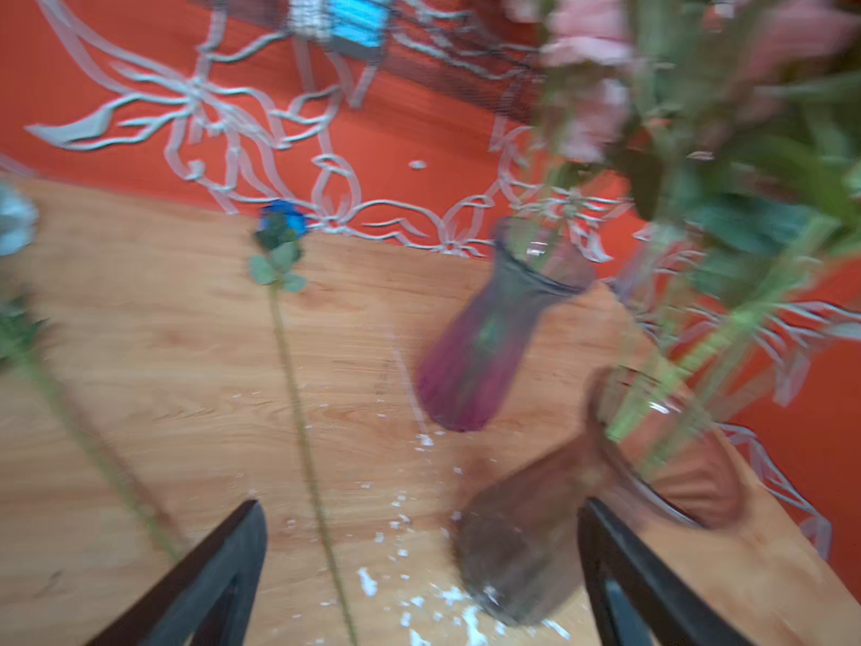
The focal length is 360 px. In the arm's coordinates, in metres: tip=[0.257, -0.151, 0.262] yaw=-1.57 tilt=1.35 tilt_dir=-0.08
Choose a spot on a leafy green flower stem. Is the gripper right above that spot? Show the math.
Leafy green flower stem: at (6, 337)
Going straight down, the gripper lands: below the image
Offset right in the image ≈ -0.296 m
Offset up in the image ≈ 0.188 m
Image right, in the arm's axes = (cos(yaw), sin(yaw)) = (cos(-1.57), sin(-1.57)) = (0.001, -1.000)
Image up, in the arm's axes = (-sin(yaw), cos(yaw)) = (1.000, 0.001)
Move = offset right * image right + offset up * image up = -0.296 * (0.001, -1.000) + 0.188 * (1.000, 0.001) = (0.188, 0.296) m
New position = tip + move = (0.257, -0.151) + (0.188, 0.296) = (0.445, 0.145) m
Length of the move = sqrt(0.188^2 + 0.296^2) = 0.351 m
Lined up (within 0.02 m)? 0.351 >= 0.02, so no
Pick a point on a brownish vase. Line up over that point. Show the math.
Brownish vase: at (519, 523)
Going straight down, the gripper lands: below the image
Offset right in the image ≈ 0.138 m
Offset up in the image ≈ 0.071 m
Image right, in the arm's axes = (cos(yaw), sin(yaw)) = (cos(-1.57), sin(-1.57)) = (0.001, -1.000)
Image up, in the arm's axes = (-sin(yaw), cos(yaw)) = (1.000, 0.001)
Move = offset right * image right + offset up * image up = 0.138 * (0.001, -1.000) + 0.071 * (1.000, 0.001) = (0.071, -0.138) m
New position = tip + move = (0.257, -0.151) + (0.071, -0.138) = (0.328, -0.289) m
Length of the move = sqrt(0.071^2 + (-0.138)^2) = 0.155 m
Lined up already (within 0.02 m)? 0.155 >= 0.02, so no
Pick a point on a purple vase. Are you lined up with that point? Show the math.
Purple vase: at (469, 366)
Going straight down, the gripper lands: below the image
Offset right in the image ≈ 0.117 m
Offset up in the image ≈ 0.216 m
Image right, in the arm's axes = (cos(yaw), sin(yaw)) = (cos(-1.57), sin(-1.57)) = (0.001, -1.000)
Image up, in the arm's axes = (-sin(yaw), cos(yaw)) = (1.000, 0.001)
Move = offset right * image right + offset up * image up = 0.117 * (0.001, -1.000) + 0.216 * (1.000, 0.001) = (0.216, -0.117) m
New position = tip + move = (0.257, -0.151) + (0.216, -0.117) = (0.473, -0.268) m
Length of the move = sqrt(0.216^2 + (-0.117)^2) = 0.246 m
Lined up (within 0.02 m)? 0.246 >= 0.02, so no
